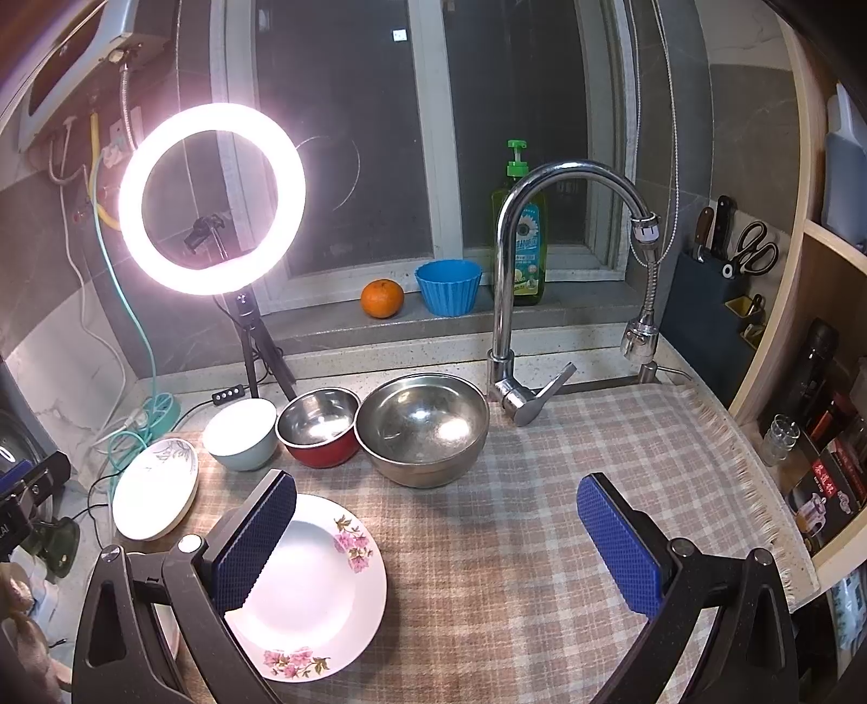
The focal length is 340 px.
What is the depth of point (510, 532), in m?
0.307
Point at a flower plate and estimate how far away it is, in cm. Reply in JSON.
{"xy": [315, 586], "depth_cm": 26.4}
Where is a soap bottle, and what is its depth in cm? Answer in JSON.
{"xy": [529, 254], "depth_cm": 50.1}
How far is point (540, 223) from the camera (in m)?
0.472
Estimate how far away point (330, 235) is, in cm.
57.6
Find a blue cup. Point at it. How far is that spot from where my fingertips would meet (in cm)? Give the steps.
Where the fingertips would meet: at (438, 467), depth ≈ 12.9 cm
Blue cup: at (449, 286), depth ≈ 50.4 cm
Forward = object depth − fingertip depth = 50.4 − 12.9 = 37.5 cm
Right of the fingertips ≈ 2.0 cm
Down from the fingertips ≈ -17.4 cm
Total distance = √(forward² + right² + down²) = √(37.5² + 2.0² + (-17.4)²) = 41.4 cm
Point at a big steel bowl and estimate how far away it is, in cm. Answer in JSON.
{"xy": [422, 427], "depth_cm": 39.3}
